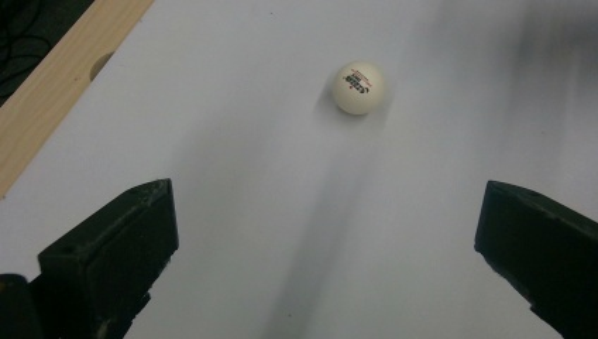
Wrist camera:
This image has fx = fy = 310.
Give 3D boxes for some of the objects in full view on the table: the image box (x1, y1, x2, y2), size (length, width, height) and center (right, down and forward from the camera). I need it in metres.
1. white ping pong ball: [333, 61, 386, 114]; [0.036, 0.034, 0.041]; [0.045, -0.055, 0.236] m

